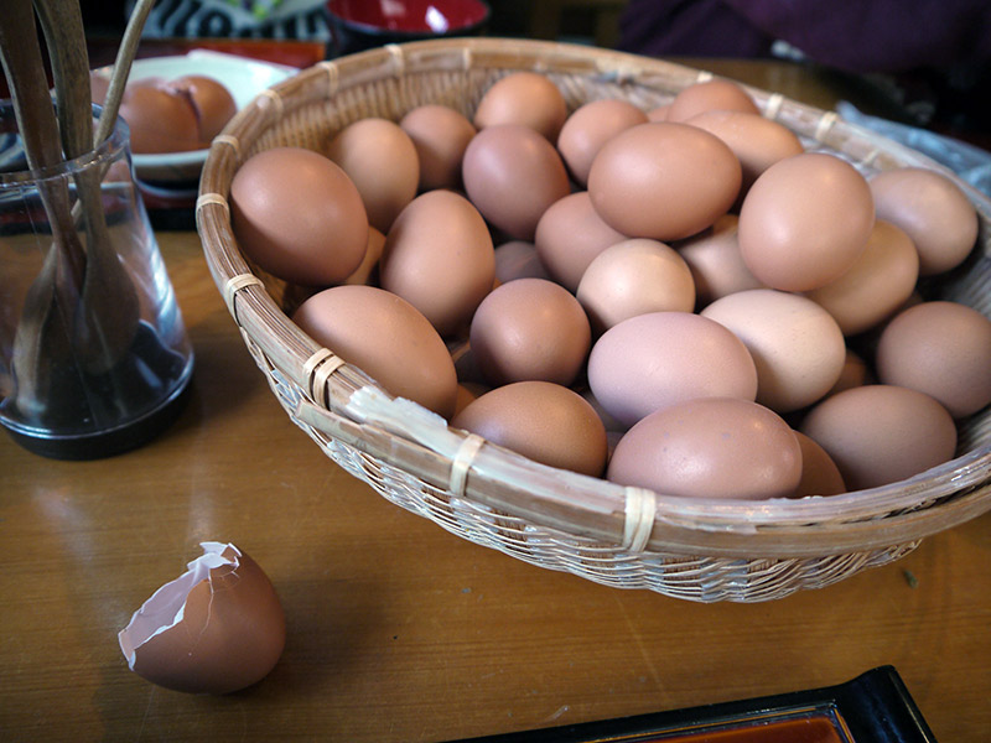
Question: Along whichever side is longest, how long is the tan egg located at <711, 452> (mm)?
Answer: 55 mm

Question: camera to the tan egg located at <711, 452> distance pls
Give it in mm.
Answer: 282 mm

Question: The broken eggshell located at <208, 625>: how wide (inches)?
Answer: 1.9 in

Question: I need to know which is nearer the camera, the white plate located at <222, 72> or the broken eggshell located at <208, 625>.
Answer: The broken eggshell

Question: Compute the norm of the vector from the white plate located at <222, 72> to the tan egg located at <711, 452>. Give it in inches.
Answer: 16.0 in

